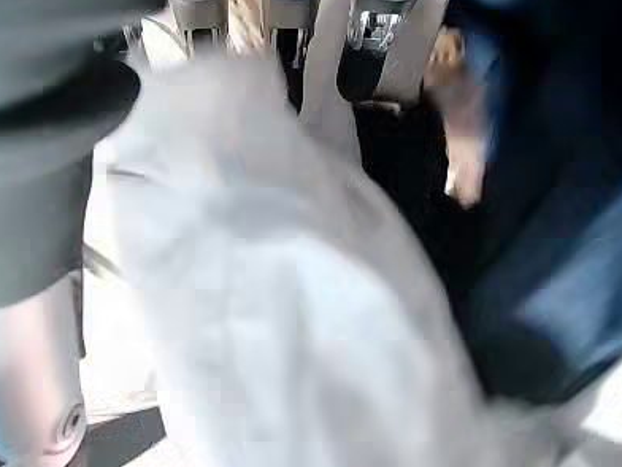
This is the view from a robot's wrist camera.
Looking through the camera, pixel (386, 45) is about 128 mm away.
Between pixel (386, 45) and pixel (360, 70), the distance is 9 mm.
The estimated depth of pixel (70, 229) from the camera is 65 mm.
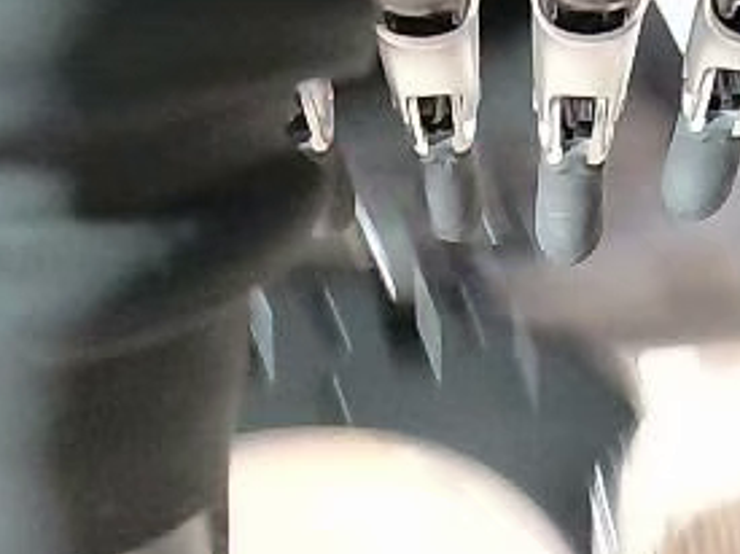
Looking through the camera, pixel (550, 114) is about 157 mm away.
Between pixel (464, 20) and pixel (20, 130), the distance is 101 mm.
The estimated depth of pixel (154, 116) from the camera is 55 mm.
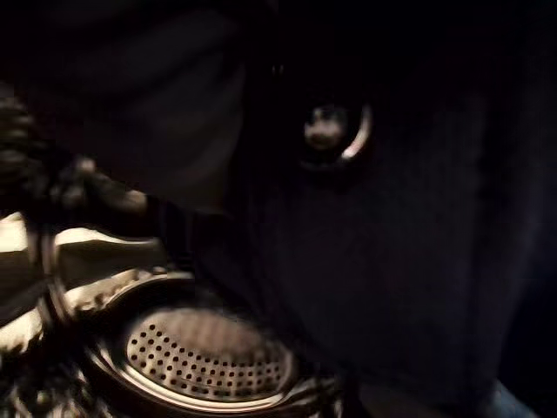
Looking through the camera, pixel (35, 112) is about 66 mm away.
Between pixel (35, 112) and pixel (221, 373), the distance is 432 mm.
The estimated depth of pixel (545, 180) from the camera is 67 mm.
